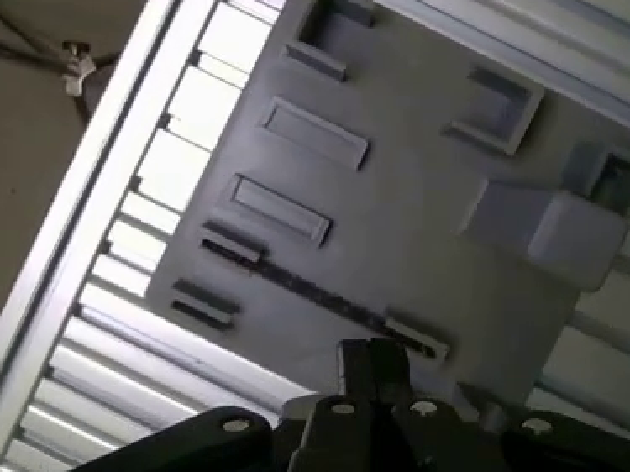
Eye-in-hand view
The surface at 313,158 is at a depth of 361 mm.
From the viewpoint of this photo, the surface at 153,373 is 386 mm away.
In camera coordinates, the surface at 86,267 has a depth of 379 mm.
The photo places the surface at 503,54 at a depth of 361 mm.
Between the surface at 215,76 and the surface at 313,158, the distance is 74 mm.
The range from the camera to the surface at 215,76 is 370 mm.
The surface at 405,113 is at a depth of 358 mm.
